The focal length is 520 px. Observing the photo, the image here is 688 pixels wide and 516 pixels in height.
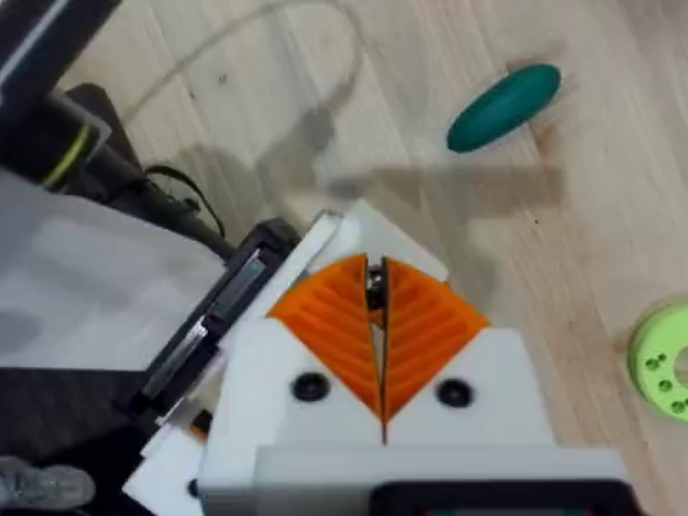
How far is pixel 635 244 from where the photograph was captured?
389 mm

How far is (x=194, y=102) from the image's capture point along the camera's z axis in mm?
411

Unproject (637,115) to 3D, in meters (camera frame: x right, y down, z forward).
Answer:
(0.218, -0.106, 0.377)

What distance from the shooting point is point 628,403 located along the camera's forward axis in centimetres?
40.6

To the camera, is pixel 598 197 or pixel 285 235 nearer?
pixel 285 235

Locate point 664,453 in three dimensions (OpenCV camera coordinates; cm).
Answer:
(25.7, 15.7, 40.8)

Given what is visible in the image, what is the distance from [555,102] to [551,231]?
0.097 metres

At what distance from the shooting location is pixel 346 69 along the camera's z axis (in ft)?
1.296

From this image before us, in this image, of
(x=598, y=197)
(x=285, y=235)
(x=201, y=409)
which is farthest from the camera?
(x=598, y=197)

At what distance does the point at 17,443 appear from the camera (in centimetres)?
146.2

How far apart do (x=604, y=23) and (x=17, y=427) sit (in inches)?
64.50

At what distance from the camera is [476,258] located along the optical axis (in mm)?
403

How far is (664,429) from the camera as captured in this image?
40.6 cm

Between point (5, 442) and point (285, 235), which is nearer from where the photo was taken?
point (285, 235)

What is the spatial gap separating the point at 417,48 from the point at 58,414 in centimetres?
144.5

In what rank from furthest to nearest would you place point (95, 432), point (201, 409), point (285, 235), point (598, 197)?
point (95, 432) → point (598, 197) → point (201, 409) → point (285, 235)

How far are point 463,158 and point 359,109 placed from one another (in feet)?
0.288

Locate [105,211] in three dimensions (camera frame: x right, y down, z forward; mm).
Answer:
(-79, -16, 179)

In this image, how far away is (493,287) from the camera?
0.405 m

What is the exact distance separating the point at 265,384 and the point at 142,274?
0.084 meters

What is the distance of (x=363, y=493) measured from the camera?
10.3cm

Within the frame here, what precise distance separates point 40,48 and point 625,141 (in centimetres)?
38.6
